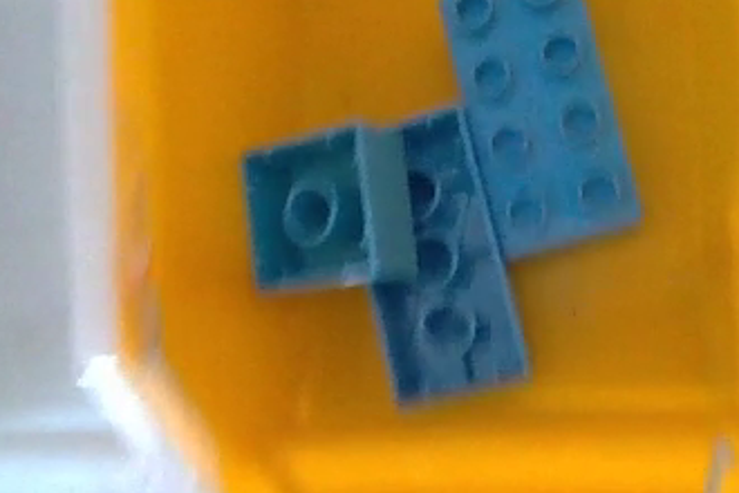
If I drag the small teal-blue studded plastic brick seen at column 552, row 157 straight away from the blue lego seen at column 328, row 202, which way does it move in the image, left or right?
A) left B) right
B) right
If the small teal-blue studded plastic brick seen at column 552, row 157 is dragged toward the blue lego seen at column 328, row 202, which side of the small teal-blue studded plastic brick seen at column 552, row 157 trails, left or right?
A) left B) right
B) right
